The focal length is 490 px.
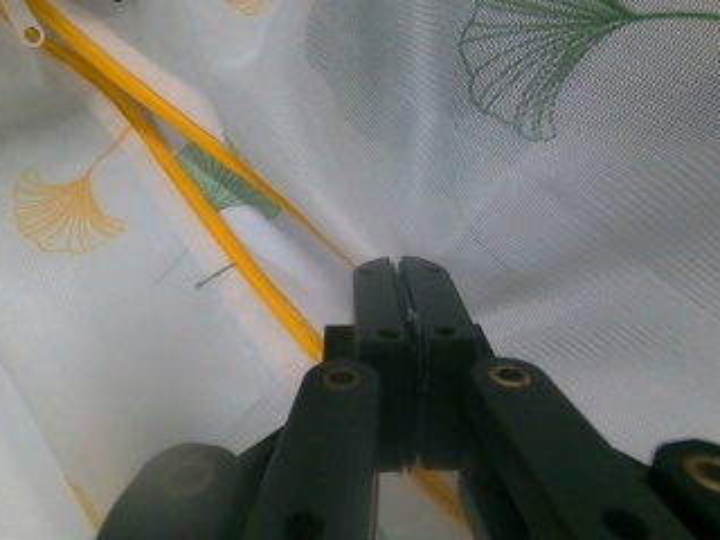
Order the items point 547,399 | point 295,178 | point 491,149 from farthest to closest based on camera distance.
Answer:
point 295,178
point 491,149
point 547,399

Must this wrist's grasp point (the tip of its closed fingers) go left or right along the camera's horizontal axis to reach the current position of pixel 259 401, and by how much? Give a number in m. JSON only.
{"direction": "left", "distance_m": 0.033}

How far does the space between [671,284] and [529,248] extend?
0.100ft

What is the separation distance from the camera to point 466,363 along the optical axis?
79mm

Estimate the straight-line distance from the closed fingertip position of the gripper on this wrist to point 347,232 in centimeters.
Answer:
3.9

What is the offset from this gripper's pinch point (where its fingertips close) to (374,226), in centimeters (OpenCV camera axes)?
(-0.3, -1.9, 3.0)

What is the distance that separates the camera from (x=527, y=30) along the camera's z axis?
0.127 meters

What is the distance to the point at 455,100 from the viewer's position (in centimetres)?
13.7

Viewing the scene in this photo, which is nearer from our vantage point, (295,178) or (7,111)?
(295,178)

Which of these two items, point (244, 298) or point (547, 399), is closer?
point (547, 399)

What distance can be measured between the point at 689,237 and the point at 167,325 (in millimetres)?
141

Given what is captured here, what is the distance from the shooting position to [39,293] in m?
0.166

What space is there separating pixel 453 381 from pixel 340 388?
0.070 ft

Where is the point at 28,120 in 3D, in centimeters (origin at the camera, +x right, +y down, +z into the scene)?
(-14.0, -6.3, 20.3)

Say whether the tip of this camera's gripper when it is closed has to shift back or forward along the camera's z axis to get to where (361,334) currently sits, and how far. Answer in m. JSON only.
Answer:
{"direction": "back", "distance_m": 0.031}

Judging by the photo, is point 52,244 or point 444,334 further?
point 52,244

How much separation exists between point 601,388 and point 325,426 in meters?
0.074

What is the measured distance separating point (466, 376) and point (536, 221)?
0.182 feet

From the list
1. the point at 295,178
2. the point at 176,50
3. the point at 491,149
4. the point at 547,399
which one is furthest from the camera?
the point at 176,50

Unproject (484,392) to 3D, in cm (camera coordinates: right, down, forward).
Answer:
(1.7, 1.7, 6.8)

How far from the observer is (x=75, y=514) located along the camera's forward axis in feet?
0.444

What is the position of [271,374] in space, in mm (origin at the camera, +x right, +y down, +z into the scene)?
(-24, 28, 132)

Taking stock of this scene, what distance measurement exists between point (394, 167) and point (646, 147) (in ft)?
0.209

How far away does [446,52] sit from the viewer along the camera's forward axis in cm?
13.6

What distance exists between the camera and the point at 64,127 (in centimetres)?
19.9

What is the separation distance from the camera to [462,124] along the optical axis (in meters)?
0.136

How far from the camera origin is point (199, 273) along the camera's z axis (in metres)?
0.160
